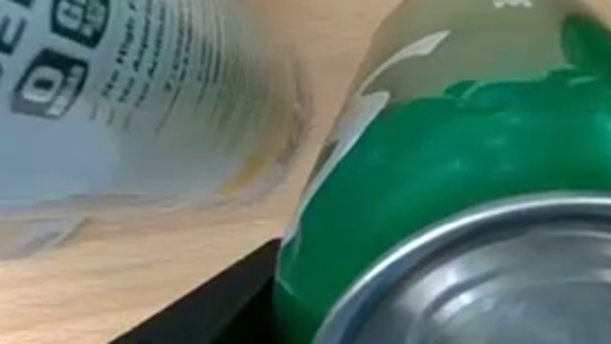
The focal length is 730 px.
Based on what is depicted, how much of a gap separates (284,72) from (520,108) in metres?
0.106

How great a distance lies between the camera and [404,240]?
0.230 ft

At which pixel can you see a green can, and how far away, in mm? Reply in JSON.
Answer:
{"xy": [551, 242], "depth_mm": 69}

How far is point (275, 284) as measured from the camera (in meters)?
0.086

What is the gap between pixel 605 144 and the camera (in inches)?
2.73

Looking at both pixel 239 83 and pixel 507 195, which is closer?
pixel 507 195

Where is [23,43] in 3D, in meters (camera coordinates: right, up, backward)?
(-0.027, 0.013, -0.076)

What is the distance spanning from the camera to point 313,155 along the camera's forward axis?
207 mm

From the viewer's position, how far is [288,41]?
21.1cm

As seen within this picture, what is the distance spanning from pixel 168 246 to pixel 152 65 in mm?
119

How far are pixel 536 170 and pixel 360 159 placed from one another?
21 mm

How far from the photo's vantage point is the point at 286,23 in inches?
8.31

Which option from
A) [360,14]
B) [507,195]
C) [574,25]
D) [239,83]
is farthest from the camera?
[360,14]

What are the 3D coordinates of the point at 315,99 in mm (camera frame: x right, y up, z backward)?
(4, 21, -208)

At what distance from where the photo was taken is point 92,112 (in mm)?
94

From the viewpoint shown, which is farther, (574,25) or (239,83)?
(239,83)

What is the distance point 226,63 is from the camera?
0.130 metres

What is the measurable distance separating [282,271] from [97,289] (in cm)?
14.5
